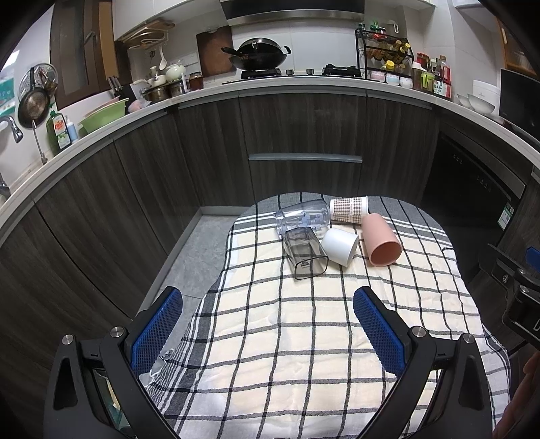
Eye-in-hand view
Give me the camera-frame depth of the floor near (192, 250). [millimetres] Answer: 1195 mm.
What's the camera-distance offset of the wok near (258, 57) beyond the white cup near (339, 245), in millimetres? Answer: The wok near (258, 57) sits 448 mm further back.
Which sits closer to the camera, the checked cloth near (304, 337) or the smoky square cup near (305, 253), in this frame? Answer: It's the checked cloth.
